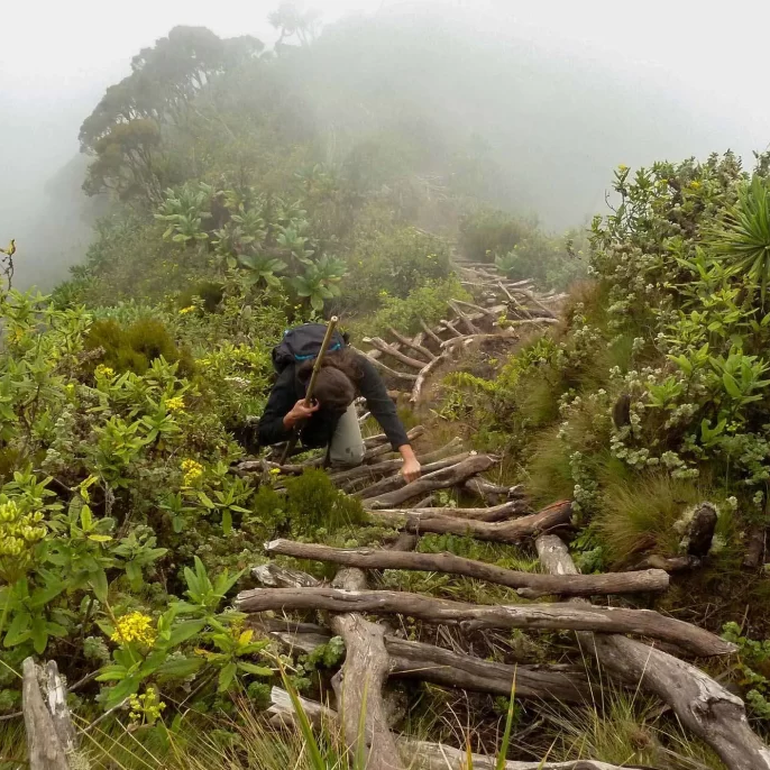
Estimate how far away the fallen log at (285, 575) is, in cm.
290.6
